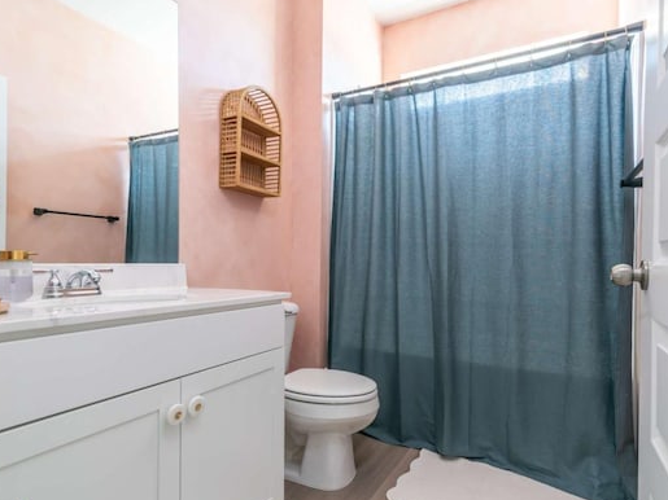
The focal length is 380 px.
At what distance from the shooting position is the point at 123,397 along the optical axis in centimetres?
85

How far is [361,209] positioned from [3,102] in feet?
4.57

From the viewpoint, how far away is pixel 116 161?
133 cm

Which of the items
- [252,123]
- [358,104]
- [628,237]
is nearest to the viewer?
[628,237]

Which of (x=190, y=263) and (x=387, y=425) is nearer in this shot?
(x=190, y=263)

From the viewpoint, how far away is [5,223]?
3.56 feet

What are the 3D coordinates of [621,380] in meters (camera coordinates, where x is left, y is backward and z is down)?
(-1.12, -1.37, 0.50)

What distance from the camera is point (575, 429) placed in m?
1.49

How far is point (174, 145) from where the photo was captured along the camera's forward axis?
1.50 meters

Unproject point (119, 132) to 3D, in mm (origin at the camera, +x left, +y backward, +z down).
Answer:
(705, -1333, -390)

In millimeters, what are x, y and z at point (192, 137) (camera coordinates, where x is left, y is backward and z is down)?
(558, -1577, -448)

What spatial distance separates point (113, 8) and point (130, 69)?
0.60 ft

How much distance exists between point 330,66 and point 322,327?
1424 mm

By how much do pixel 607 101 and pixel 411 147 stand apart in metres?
0.84

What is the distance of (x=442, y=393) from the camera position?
5.78 ft

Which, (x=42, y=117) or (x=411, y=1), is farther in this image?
(x=411, y=1)

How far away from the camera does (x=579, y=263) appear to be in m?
1.49

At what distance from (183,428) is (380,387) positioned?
1.17m

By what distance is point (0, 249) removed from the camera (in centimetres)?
107

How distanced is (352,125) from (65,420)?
5.78ft

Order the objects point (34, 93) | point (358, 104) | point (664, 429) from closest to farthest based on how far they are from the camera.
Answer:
point (664, 429) < point (34, 93) < point (358, 104)

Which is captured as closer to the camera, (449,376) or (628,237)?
(628,237)

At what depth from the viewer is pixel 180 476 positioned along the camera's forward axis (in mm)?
955
